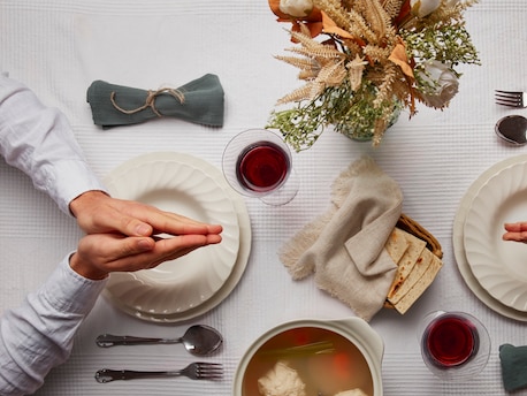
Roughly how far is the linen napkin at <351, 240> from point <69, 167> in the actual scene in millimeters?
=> Going straight from the linen napkin at <351, 240> to point <69, 167> covers 432 mm.
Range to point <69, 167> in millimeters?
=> The range from the camera to point <69, 167> is 1147 mm.
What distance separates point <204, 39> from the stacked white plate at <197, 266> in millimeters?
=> The vector from point <204, 39> to the stacked white plate at <197, 266> has a length of 363 mm.
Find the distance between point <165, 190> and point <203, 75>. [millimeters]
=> A straight line from point <165, 190> to point <203, 75> would be 198 mm long.
